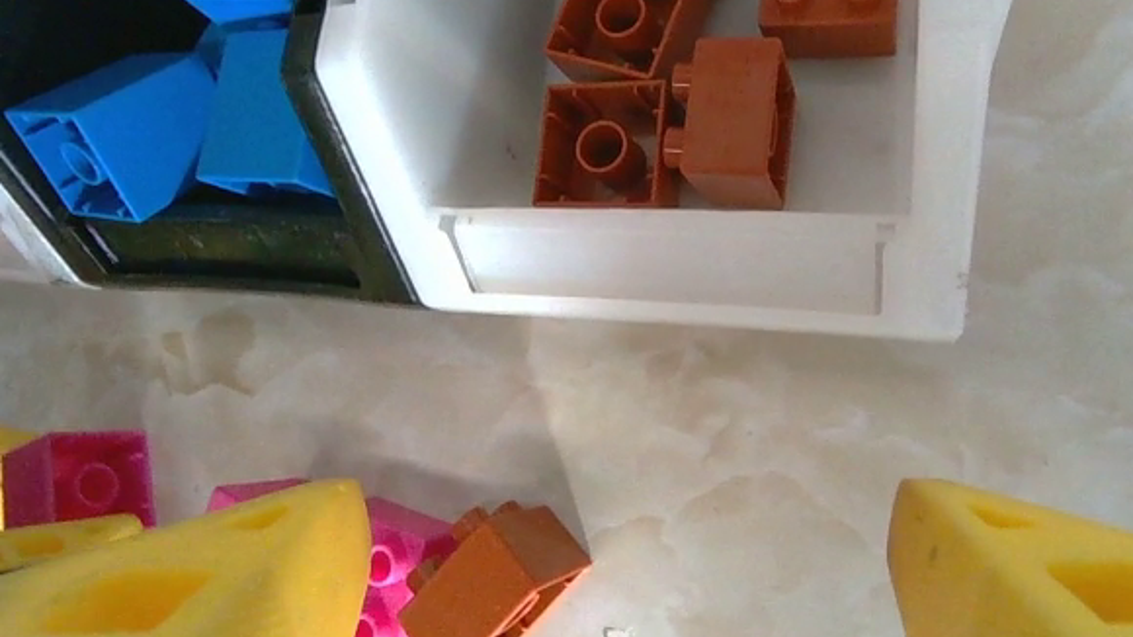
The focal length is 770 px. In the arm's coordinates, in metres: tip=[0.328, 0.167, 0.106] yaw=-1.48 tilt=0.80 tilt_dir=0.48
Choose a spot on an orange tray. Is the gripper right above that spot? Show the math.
Orange tray: at (665, 264)
Where the gripper would land: (774, 482)
Gap right in the image ~ -0.013 m
Gap up in the image ~ 0.045 m
Image right, in the arm's axes = (cos(yaw), sin(yaw)) = (cos(-1.48), sin(-1.48)) = (0.091, -0.996)
Image up, in the arm's axes = (-sin(yaw), cos(yaw)) = (0.996, 0.091)
Move = gap right * image right + gap up * image up = -0.013 * (0.091, -0.996) + 0.045 * (0.996, 0.091) = (0.044, 0.017) m
Goal = tip + move = (0.328, 0.167) + (0.044, 0.017) = (0.372, 0.184) m
Distance to move = sqrt(0.044**2 + 0.017**2) = 0.047 m
Lined up (within 0.02 m)? 0.047 >= 0.02, so no
